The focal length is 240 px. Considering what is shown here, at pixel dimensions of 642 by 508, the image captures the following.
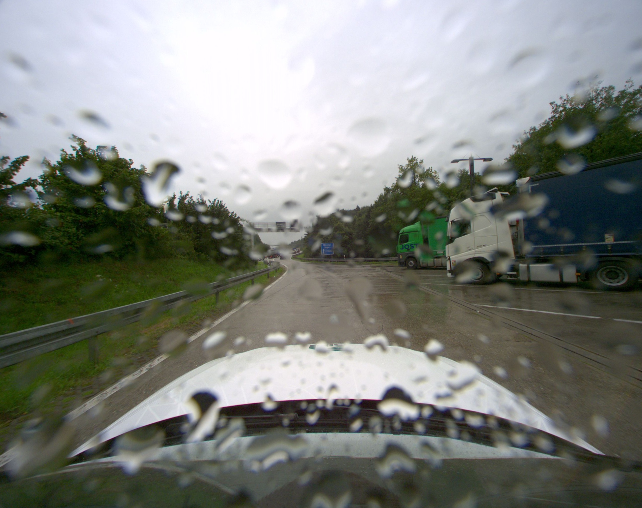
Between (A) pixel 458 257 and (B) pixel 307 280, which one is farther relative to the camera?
(B) pixel 307 280

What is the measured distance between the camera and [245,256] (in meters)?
21.9

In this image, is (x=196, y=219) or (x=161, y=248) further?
(x=196, y=219)

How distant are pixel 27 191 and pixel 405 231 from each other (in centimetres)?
2003

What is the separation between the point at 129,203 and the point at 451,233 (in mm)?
13114

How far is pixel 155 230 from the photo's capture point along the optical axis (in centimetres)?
1095

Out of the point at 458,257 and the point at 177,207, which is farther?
the point at 177,207

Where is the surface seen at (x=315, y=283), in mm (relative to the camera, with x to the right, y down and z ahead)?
(-487, 1532, 12019)

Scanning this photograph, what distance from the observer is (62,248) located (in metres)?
7.35

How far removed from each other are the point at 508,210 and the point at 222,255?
17.6 metres

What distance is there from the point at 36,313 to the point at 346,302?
285 inches

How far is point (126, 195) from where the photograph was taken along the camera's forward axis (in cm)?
863

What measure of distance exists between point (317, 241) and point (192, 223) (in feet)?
124

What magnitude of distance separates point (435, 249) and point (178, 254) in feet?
57.3

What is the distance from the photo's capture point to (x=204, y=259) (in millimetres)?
16229

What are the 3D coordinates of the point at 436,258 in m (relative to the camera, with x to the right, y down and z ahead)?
(8.48, 0.47, 18.44)

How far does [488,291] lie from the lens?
9846 millimetres

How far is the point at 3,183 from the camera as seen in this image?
4.99 m

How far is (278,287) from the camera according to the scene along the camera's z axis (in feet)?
35.4

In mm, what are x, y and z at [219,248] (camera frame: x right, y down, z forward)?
(-8011, -293, 18120)

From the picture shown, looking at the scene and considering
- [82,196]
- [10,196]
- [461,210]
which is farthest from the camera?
[461,210]

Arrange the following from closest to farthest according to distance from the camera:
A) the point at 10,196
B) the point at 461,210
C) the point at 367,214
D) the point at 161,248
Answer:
the point at 10,196, the point at 461,210, the point at 161,248, the point at 367,214

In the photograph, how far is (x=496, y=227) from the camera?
9719mm
